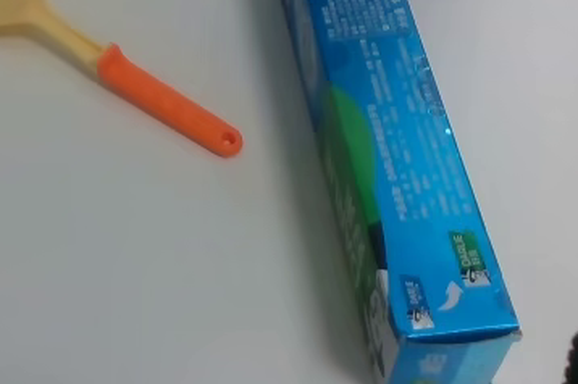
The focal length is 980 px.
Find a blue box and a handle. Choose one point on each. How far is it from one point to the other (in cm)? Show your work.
Blue box: pixel (423, 275), depth ~ 34.3 cm
Handle: pixel (129, 81), depth ~ 45.1 cm
Gap in the image plane ~ 13.2 cm
Depth gap = 45.1 - 34.3 = 10.8 cm
Straight-line distance = sqrt(gap in the image plane**2 + depth gap**2) = sqrt(13.2**2 + 10.8**2) = 17.1 cm
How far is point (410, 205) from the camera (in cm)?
35.9
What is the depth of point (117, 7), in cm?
49.2
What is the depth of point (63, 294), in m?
0.403
